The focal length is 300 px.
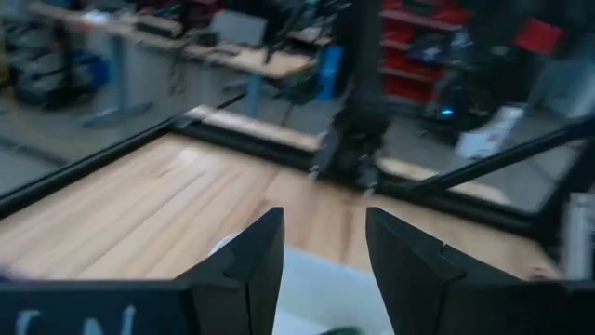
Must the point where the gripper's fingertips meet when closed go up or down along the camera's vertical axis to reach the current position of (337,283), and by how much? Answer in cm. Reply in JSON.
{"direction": "down", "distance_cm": 8.4}

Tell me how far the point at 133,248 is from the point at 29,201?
0.154m

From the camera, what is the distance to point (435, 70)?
3491 mm

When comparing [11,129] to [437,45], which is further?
[437,45]

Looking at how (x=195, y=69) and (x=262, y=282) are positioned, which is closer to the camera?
(x=262, y=282)

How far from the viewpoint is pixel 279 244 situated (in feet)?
0.292

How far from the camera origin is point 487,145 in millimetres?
3260

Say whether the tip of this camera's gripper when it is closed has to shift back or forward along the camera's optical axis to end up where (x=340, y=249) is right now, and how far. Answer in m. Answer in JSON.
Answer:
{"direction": "forward", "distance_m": 0.299}

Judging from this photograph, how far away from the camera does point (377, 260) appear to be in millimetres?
94

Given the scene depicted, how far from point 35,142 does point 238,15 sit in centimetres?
161.1

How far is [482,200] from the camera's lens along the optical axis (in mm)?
572

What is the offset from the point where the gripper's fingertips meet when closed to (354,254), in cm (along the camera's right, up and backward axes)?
(6.3, -9.4, -29.5)

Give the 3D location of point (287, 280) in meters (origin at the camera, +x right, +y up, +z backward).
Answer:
(-0.012, -0.105, -0.287)

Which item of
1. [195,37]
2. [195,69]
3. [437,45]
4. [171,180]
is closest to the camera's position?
[171,180]

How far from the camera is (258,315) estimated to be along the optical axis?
0.068m

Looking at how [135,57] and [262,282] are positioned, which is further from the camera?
[135,57]

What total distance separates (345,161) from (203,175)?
24.7 cm

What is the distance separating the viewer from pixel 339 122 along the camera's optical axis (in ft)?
1.716

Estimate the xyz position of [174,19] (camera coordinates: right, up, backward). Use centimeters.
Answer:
(-79.1, 94.9, -187.9)

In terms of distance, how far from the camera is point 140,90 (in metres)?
3.122

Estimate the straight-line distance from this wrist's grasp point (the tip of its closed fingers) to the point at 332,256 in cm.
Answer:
30.2

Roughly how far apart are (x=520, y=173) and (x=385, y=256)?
3757mm

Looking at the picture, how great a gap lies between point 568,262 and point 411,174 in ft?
0.936

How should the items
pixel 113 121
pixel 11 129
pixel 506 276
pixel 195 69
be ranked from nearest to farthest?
pixel 506 276
pixel 11 129
pixel 113 121
pixel 195 69

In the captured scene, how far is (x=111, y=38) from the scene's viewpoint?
2228mm

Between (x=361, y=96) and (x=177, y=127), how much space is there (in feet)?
1.198

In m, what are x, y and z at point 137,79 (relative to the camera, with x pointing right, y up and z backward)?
(-1.858, 1.032, -3.408)
